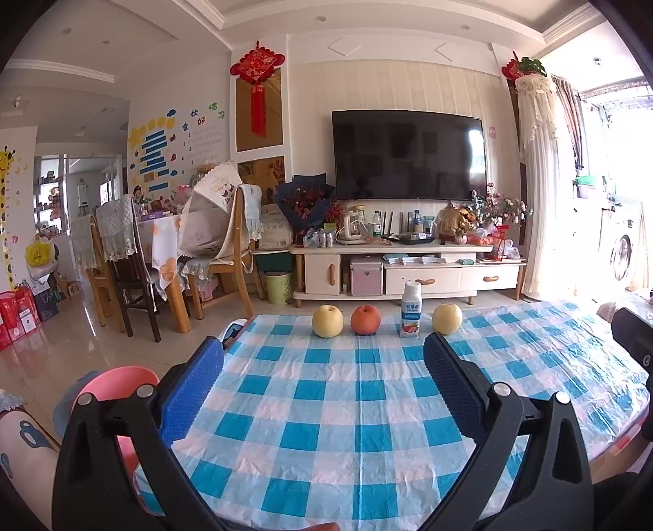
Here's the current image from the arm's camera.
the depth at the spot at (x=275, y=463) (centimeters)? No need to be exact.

27 centimeters

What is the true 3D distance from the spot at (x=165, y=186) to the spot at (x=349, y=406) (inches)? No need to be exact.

101 inches

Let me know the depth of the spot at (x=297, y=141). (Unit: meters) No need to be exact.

1.79 meters

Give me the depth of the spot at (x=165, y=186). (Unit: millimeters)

2063 millimeters

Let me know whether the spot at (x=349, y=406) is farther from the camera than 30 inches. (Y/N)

N

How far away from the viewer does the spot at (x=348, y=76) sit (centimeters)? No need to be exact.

157 centimeters

